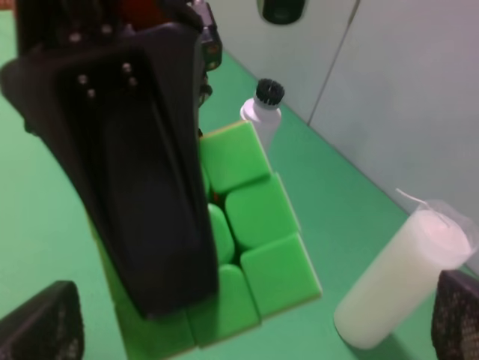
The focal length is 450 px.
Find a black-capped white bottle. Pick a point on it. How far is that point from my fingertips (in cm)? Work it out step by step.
Where the fingertips would meet: at (250, 294), depth ≈ 12.0 cm
Black-capped white bottle: at (262, 112), depth ≈ 42.6 cm
Forward = object depth − fingertip depth = 42.6 − 12.0 = 30.6 cm
Right of the fingertips ≈ 1.7 cm
Down from the fingertips ≈ -9.3 cm
Distance = √(forward² + right² + down²) = √(30.6² + 1.7² + (-9.3)²) = 32.0 cm
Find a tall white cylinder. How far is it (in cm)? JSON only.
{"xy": [400, 281], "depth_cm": 33.9}
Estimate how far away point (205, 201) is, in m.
0.125
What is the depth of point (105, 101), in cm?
12.4
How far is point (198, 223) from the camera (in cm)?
12.3
